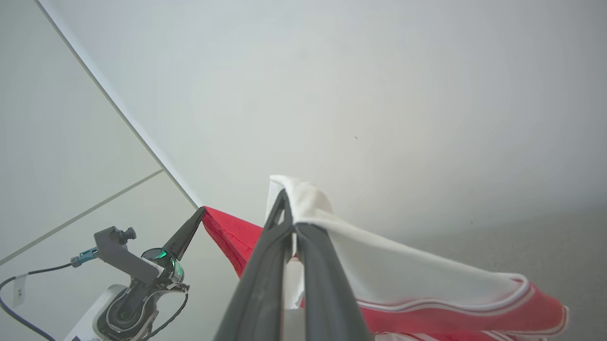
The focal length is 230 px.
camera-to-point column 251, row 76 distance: 0.66 m
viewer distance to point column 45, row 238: 0.66 m
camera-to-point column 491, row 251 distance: 0.39 m
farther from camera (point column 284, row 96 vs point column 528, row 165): Point column 284, row 96
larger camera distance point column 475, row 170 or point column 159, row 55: Point column 159, row 55
